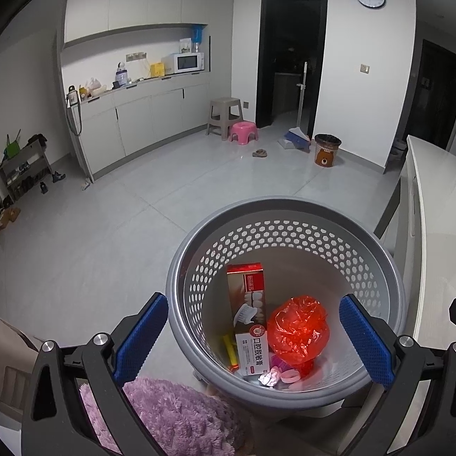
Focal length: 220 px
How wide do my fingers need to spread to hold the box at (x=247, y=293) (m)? 0.050
